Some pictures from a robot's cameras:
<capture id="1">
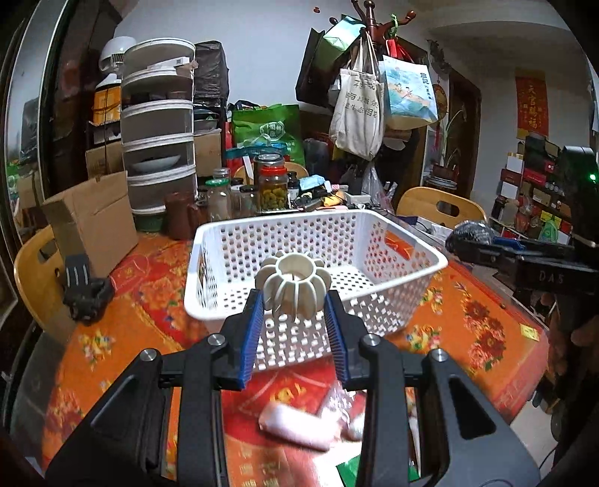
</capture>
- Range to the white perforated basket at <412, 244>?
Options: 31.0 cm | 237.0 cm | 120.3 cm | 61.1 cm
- 31.0 cm
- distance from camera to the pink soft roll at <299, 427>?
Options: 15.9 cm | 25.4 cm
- 15.9 cm
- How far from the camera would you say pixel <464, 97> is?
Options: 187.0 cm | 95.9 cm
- 187.0 cm
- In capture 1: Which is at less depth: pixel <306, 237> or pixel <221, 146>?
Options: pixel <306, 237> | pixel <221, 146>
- pixel <306, 237>
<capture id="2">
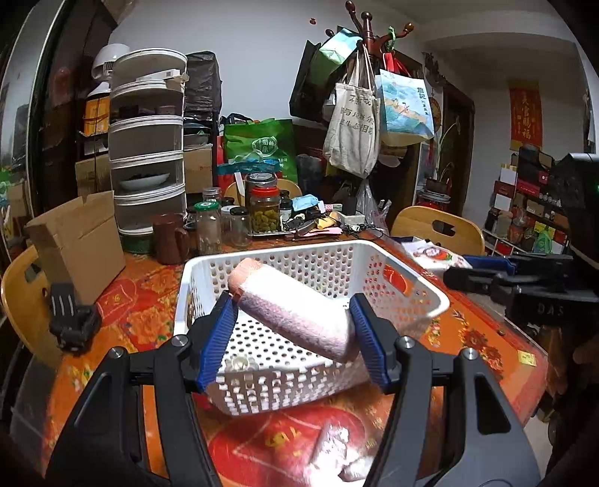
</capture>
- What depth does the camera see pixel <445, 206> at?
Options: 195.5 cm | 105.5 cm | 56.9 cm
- 195.5 cm
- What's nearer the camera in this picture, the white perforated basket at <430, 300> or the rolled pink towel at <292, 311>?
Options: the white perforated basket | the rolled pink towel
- the rolled pink towel
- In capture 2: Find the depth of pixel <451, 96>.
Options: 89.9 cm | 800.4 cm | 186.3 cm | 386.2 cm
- 186.3 cm
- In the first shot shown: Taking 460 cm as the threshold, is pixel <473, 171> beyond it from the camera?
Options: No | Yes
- No
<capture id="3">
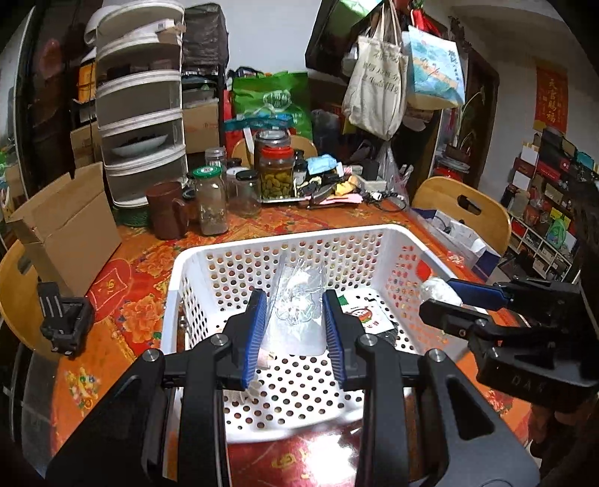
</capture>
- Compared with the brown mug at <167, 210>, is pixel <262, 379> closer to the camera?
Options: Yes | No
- Yes
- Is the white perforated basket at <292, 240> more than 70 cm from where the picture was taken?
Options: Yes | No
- No
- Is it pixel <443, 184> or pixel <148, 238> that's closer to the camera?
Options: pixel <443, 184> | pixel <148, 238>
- pixel <148, 238>
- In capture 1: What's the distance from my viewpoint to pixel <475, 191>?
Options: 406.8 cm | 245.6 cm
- 245.6 cm
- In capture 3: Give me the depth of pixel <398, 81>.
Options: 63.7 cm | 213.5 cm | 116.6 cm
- 63.7 cm
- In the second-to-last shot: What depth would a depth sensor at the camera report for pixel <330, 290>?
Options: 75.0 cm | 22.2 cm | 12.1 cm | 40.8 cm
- 40.8 cm
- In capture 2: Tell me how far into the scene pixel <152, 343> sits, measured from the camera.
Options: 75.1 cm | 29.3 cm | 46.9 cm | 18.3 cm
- 29.3 cm
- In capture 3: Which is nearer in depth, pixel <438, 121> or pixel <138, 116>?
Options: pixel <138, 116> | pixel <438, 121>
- pixel <138, 116>
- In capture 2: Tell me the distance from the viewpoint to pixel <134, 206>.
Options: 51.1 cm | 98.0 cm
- 51.1 cm
